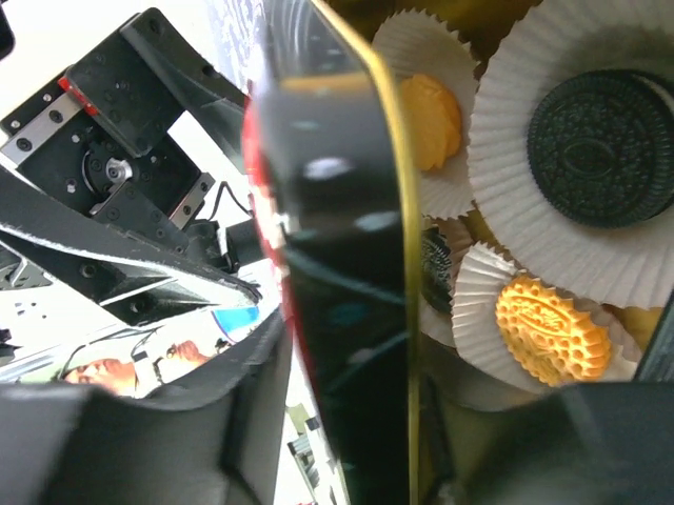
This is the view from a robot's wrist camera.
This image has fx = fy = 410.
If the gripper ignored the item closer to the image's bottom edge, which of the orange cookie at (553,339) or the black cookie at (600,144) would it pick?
the black cookie
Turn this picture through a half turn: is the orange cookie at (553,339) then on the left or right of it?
left
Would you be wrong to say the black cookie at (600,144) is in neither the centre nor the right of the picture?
yes
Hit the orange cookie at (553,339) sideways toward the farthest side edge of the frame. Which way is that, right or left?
left
